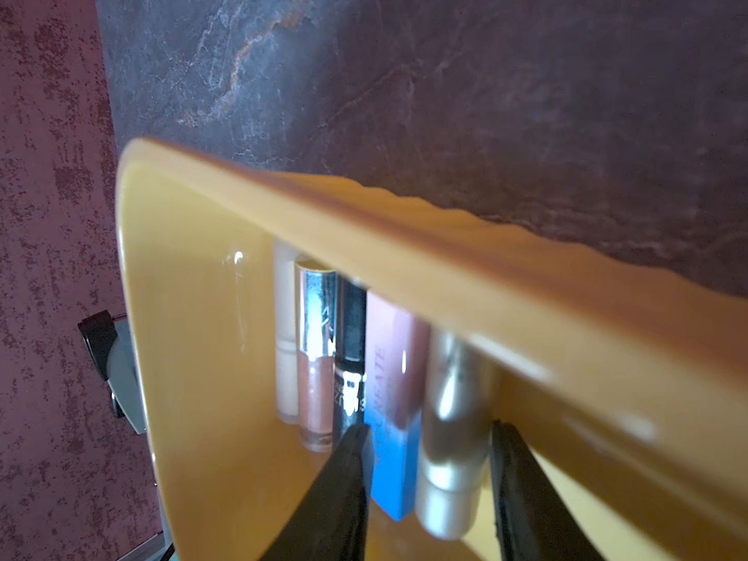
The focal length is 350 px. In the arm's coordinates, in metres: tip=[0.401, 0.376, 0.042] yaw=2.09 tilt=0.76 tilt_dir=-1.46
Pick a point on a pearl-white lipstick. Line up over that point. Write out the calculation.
Pearl-white lipstick: pixel (449, 428)
Where the gripper would land: (430, 445)
Error right in the picture ≈ 0.005 m
Error up in the picture ≈ 0.007 m
Picture right, in the arm's axes = (cos(yaw), sin(yaw)) = (cos(2.09), sin(2.09)) = (-0.496, 0.868)
Picture up, in the arm's axes = (-sin(yaw), cos(yaw)) = (-0.868, -0.496)
Move = error right · picture right + error up · picture up = 0.005 · (-0.496, 0.868) + 0.007 · (-0.868, -0.496) = (-0.009, 0.001) m
New position = tip + move = (0.401, 0.376) + (-0.009, 0.001) = (0.392, 0.377) m
Distance to move = √((-0.009)² + 0.001²) = 0.009 m
Lined up before the move (within 0.02 m)? 0.009 < 0.02, so yes
